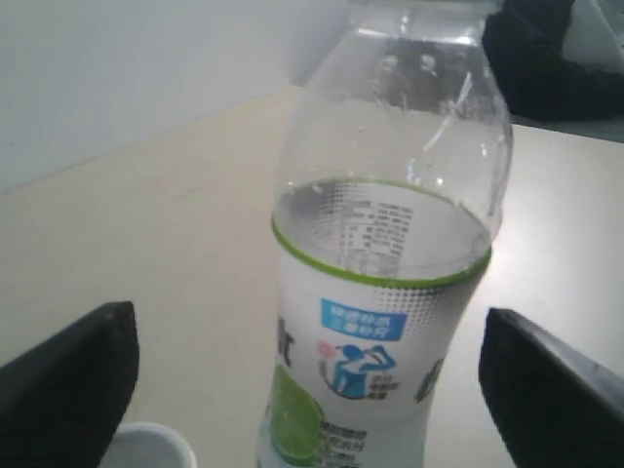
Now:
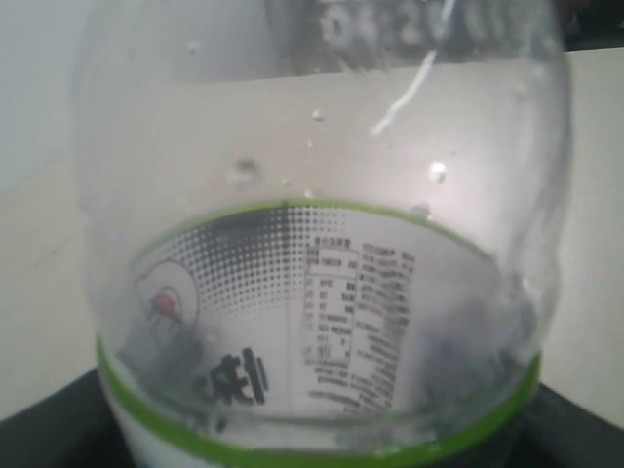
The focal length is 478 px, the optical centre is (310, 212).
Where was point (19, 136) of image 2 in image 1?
[178, 96]
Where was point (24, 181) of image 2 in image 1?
[171, 134]
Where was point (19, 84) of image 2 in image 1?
[191, 56]
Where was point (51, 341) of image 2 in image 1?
[201, 255]
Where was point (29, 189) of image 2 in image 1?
[176, 141]
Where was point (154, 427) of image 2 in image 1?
on the gripper
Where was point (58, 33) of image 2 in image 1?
[229, 23]
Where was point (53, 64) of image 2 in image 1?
[217, 47]
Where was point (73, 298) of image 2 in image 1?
[216, 230]
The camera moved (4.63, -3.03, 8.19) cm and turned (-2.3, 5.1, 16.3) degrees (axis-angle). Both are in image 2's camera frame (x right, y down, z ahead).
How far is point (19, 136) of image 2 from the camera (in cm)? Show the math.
Match in image 1: (178, 96)
Lens distortion: small
With the camera's turn undone = (178, 96) rotated by (2.3, -5.1, -16.3) degrees = (98, 121)
Parallax in x = 98 - 19 = 79 px
Pixels from centre = 98 - 310 = -212 px
Depth = (focal length · move right - pixels from centre · move ahead) / parallax = (478 · 4.63 - (-212) · 8.19) / 79 = (2213.14 - (-1736.28)) / 79 = 3949.42 / 79 = 50.0 cm
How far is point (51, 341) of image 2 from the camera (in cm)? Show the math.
Match in image 1: (201, 255)
Lens distortion: small
With the camera's turn undone = (201, 255) rotated by (2.3, -5.1, -16.3) degrees = (171, 272)
Parallax in x = 171 - 51 = 120 px
Pixels from centre = 171 - 310 = -139 px
Depth = (focal length · move right - pixels from centre · move ahead) / parallax = (478 · 4.63 - (-139) · 8.19) / 120 = (2213.14 - (-1138.41)) / 120 = 3351.55 / 120 = 27.9 cm
